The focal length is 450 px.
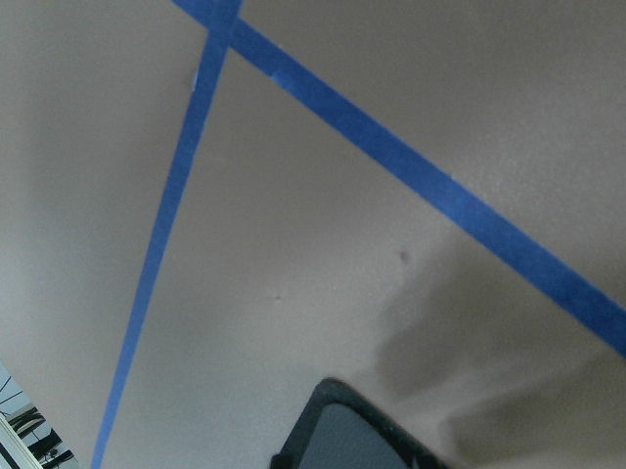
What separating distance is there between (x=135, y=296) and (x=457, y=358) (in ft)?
0.59

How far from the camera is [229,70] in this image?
16.0 cm

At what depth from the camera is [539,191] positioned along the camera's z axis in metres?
0.12

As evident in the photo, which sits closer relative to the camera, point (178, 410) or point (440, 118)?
point (440, 118)

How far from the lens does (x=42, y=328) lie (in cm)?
35.1

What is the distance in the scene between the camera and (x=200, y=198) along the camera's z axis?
0.19m

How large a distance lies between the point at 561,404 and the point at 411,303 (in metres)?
0.05

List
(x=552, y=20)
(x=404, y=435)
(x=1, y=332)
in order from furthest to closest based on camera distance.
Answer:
(x=1, y=332) > (x=404, y=435) > (x=552, y=20)

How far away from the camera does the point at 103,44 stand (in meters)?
0.19

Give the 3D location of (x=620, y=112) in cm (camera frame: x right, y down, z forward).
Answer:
(7.0, -2.7, 10.2)

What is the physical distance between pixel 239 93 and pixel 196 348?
13.7cm

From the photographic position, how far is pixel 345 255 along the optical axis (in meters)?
0.16

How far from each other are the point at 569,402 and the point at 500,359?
0.071 feet

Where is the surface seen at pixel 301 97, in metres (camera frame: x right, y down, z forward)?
(-0.004, -0.044, 0.147)

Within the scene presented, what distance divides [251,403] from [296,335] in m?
0.06

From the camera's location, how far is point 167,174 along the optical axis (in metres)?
0.20

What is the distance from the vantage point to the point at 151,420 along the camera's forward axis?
295 mm

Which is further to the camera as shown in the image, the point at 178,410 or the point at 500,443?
the point at 178,410

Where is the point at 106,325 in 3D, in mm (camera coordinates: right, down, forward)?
(-131, 59, 285)

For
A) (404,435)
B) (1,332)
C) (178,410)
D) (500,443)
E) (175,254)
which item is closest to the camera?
(500,443)

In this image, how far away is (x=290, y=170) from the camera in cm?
16.0

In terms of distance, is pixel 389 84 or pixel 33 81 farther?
pixel 33 81

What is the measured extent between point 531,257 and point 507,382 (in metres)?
0.04
